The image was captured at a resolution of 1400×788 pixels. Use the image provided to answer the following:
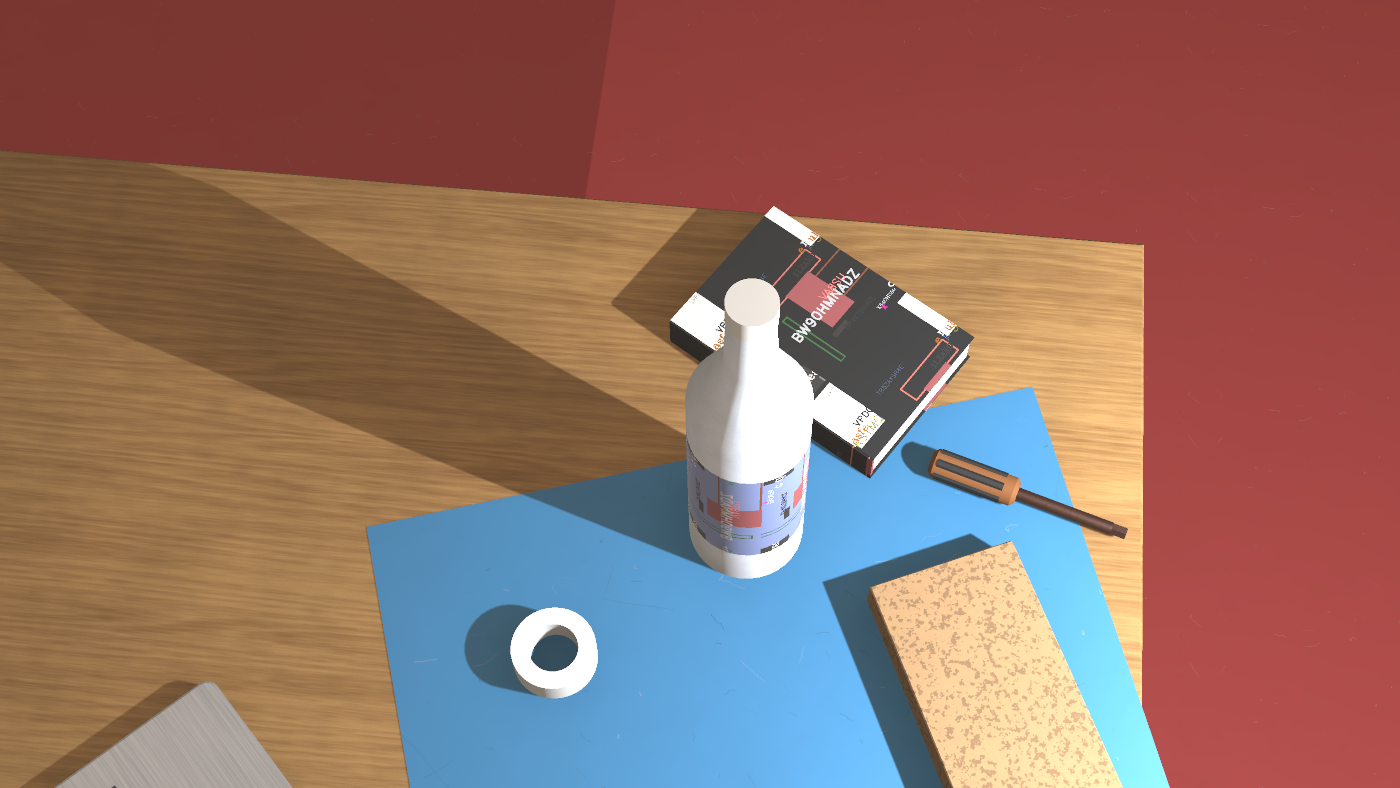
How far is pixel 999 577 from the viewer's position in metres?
1.320

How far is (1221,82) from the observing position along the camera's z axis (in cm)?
254.1

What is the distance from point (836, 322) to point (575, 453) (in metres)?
0.200

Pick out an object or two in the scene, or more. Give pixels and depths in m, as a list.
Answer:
- bottle (748, 441): 1.176 m

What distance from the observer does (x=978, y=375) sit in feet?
4.651

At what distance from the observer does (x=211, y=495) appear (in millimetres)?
1381

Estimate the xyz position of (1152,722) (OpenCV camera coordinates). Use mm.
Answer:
(480, 348, 2164)

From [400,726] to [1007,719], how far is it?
1.263 ft

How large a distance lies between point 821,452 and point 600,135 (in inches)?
47.05

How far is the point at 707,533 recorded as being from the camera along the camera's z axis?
130.7 cm

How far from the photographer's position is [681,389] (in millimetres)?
1415

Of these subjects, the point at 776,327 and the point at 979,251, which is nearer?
the point at 776,327

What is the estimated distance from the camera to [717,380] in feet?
3.812

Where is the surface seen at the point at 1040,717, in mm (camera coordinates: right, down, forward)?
(213, 202, 1277)

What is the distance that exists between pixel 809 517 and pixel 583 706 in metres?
0.198

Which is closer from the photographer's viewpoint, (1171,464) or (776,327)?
(776,327)

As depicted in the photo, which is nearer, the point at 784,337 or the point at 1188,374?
the point at 784,337

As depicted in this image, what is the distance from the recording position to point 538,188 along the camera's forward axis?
2.478m
